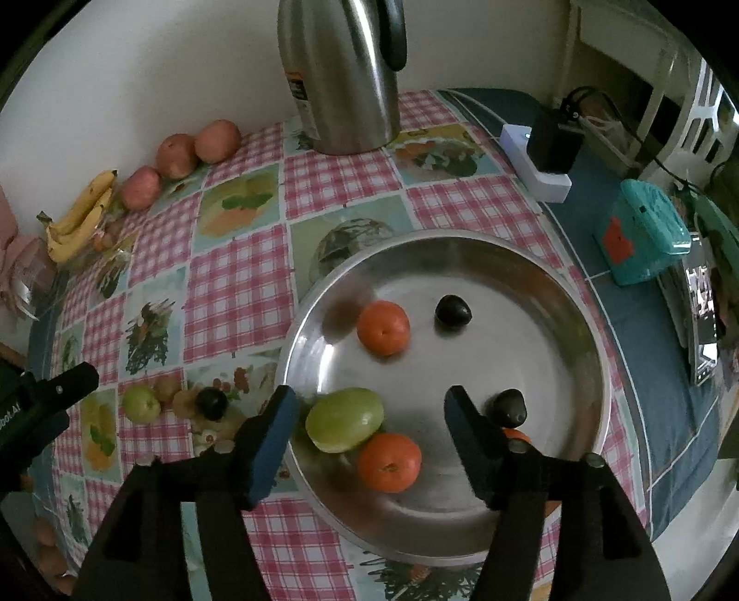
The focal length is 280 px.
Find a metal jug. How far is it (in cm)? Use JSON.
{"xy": [340, 99], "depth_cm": 23.0}
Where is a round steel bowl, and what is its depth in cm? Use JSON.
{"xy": [530, 336], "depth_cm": 19.1}
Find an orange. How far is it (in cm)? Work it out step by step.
Location: (383, 326)
Endpoints: (383, 300), (383, 356)
Apparent size = 356 - 300 = 56 px
True size ≈ 3.7 cm
Depth = focal length × true size / apparent size = 280 × 3.7 / 56 = 18.5 cm
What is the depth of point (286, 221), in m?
0.27
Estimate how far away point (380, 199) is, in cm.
25.9
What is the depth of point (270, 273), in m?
0.24
